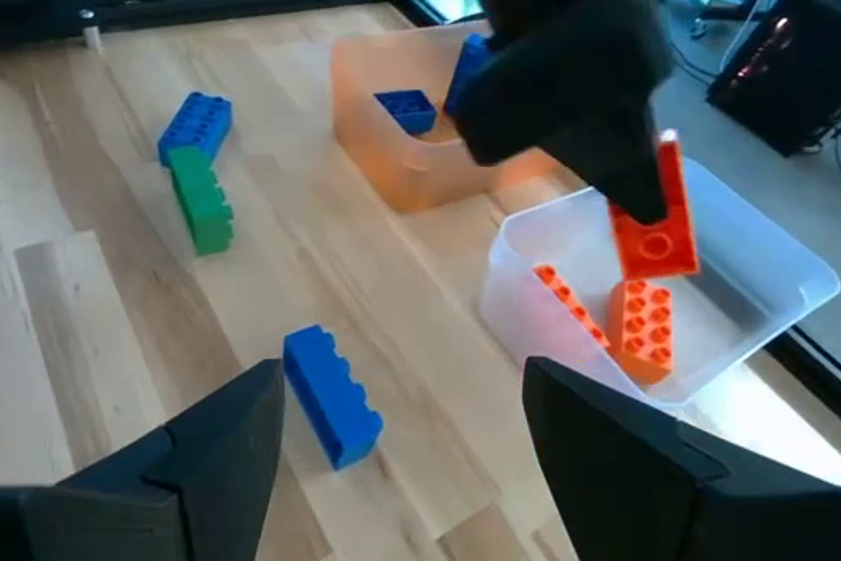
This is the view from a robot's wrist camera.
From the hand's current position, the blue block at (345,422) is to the left.
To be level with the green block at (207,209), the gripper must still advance 202 millimeters.
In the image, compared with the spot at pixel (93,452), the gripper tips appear higher.
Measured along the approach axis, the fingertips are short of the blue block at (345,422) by 106 millimeters.
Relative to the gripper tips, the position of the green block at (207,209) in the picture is higher.
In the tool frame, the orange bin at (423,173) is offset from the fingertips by 29 millimeters right, 7 millimeters up and 248 millimeters forward.
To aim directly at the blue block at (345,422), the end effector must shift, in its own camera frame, down.
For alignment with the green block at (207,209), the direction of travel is left.
